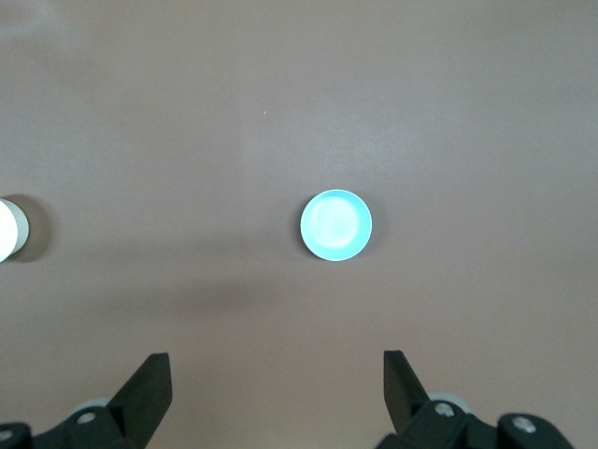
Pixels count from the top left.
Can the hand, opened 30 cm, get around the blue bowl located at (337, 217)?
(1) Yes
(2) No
(1) Yes
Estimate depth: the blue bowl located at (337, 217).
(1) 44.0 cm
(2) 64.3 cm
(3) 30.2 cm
(2) 64.3 cm
